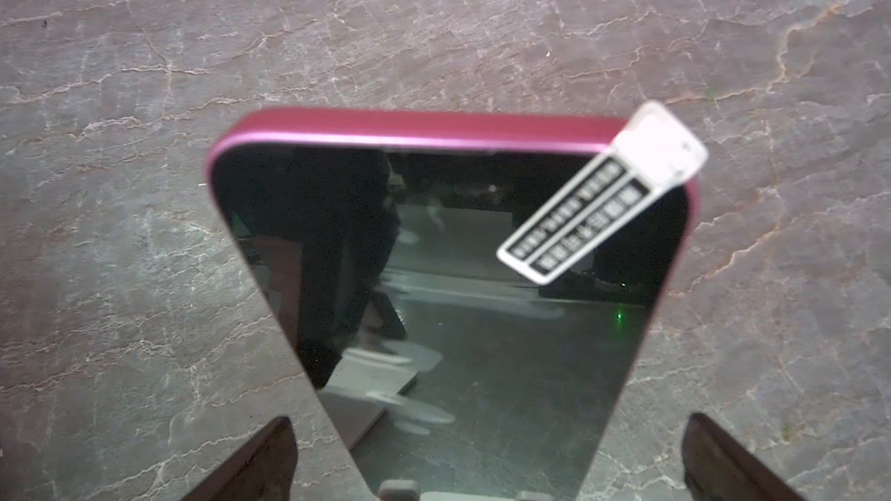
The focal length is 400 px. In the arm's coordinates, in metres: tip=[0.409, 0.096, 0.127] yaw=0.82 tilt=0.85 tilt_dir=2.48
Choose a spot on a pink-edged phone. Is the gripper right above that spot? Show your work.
Pink-edged phone: pixel (456, 300)
Going straight down, the gripper lands at: (480, 436)
Gap right in the image ≈ 0.000 m
Gap up in the image ≈ 0.025 m
Image right, in the arm's axes = (cos(yaw), sin(yaw)) = (cos(0.82), sin(0.82)) = (0.682, 0.731)
Image up, in the arm's axes = (-sin(yaw), cos(yaw)) = (-0.731, 0.682)
Move = gap right × image right + gap up × image up = 0.000 × (0.682, 0.731) + 0.025 × (-0.731, 0.682) = (-0.018, 0.017) m
New position = tip + move = (0.409, 0.096) + (-0.018, 0.017) = (0.391, 0.113) m
Length of the move = √((-0.018)² + 0.017²) = 0.025 m
Lined up (within 0.02 m)? 0.025 ≥ 0.02, so no
